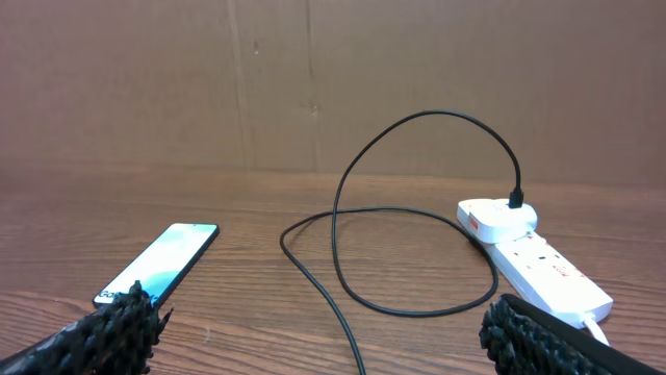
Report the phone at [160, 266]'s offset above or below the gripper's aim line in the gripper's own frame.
Down by 18.1 centimetres
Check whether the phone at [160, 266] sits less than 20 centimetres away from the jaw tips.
No
